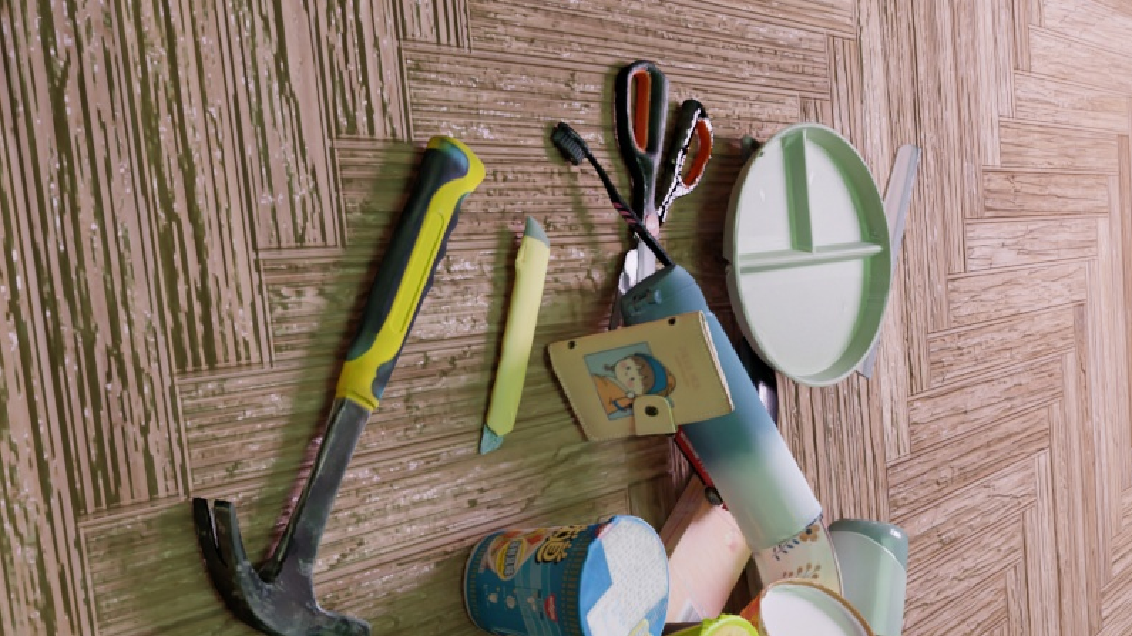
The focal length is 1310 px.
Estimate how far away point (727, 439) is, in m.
0.940
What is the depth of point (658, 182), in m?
1.008
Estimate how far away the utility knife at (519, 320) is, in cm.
88.6
